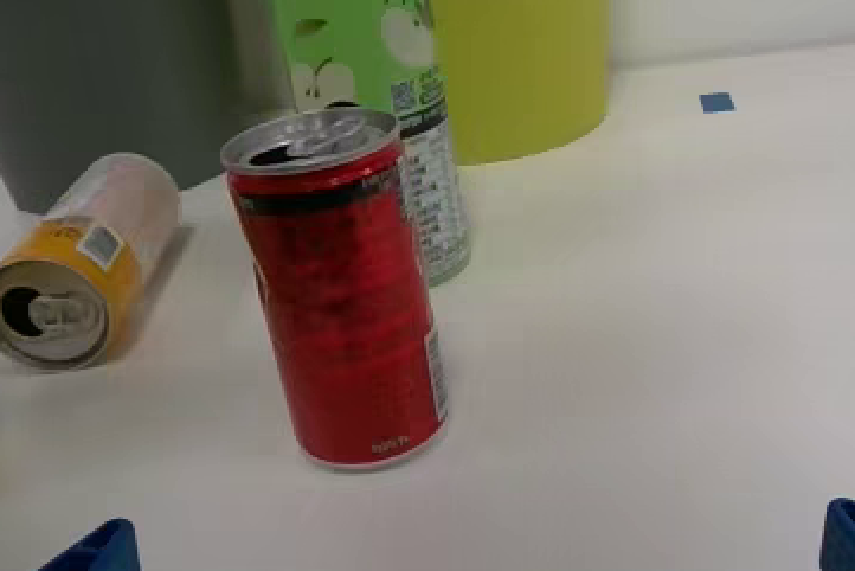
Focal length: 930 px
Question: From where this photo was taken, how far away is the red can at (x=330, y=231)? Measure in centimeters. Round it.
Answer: approx. 26 centimeters

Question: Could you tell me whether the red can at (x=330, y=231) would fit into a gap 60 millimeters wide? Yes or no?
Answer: yes

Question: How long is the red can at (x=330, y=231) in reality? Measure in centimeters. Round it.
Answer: approx. 11 centimeters

